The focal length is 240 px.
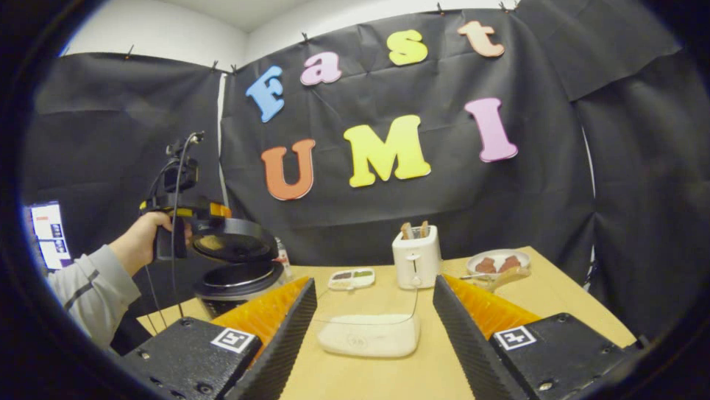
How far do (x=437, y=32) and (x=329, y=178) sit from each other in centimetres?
104.1

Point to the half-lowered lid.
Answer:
(231, 247)

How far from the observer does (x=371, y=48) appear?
38.85 inches

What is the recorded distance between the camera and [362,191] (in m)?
1.04

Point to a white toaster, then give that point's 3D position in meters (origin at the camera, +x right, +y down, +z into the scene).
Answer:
(416, 256), at (0.163, 0.176, 0.611)

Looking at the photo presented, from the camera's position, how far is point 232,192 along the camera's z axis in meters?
1.17

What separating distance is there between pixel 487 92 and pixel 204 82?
1.68 m

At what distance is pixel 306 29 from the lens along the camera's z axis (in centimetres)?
133.4

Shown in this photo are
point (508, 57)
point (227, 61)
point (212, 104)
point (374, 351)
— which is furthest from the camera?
point (227, 61)

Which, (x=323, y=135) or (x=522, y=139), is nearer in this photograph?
(x=522, y=139)

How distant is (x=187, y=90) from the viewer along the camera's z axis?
3.509 ft

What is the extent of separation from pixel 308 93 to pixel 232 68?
2.348 feet

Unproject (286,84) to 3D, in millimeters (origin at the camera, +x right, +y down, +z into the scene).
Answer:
(-387, -708, 1116)

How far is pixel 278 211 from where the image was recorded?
1137mm

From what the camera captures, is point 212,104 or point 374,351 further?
point 212,104

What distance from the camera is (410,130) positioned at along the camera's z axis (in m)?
0.96

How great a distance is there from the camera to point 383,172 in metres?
1.01

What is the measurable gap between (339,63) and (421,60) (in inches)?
16.75

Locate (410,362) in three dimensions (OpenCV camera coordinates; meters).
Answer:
(0.089, 0.324, 0.313)

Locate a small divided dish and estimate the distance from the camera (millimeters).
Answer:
[351,278], 782 millimeters
